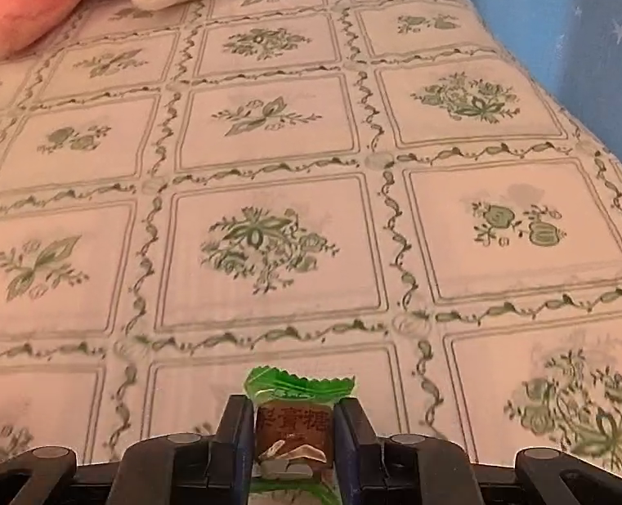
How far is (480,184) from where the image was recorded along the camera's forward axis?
0.838 ft

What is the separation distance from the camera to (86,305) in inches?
8.88

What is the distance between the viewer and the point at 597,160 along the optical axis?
262 millimetres

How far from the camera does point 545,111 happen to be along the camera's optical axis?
0.287 m

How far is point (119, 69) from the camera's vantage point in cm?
35.4

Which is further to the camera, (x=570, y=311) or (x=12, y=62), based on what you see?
(x=12, y=62)

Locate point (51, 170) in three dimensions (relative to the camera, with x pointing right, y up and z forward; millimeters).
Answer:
(-130, 42, 286)

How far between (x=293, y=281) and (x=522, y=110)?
152mm

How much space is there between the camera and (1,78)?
0.373m

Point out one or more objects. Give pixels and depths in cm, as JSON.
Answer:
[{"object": "green-wrapped candy", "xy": [295, 421], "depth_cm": 13.0}]

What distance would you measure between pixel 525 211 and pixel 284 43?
0.190 metres

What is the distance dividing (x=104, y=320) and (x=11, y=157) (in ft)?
0.450

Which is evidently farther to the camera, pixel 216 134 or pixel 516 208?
pixel 216 134

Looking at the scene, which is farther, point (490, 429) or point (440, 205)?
point (440, 205)

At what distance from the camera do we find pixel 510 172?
0.853ft

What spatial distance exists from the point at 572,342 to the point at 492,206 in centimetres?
7.2

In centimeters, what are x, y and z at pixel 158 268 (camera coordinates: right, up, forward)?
(-6.0, -0.6, 23.6)

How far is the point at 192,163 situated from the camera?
0.279m
